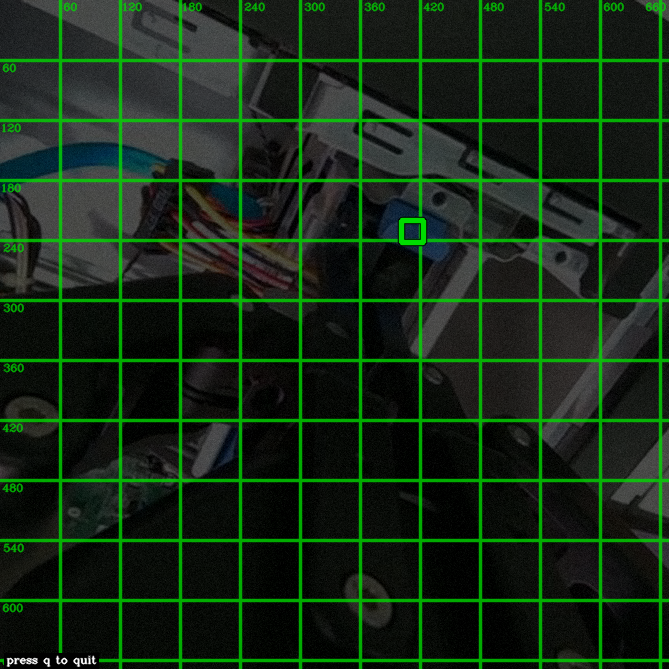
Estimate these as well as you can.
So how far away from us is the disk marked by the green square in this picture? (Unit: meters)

about 0.146 m

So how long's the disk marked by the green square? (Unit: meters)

about 0.017 m

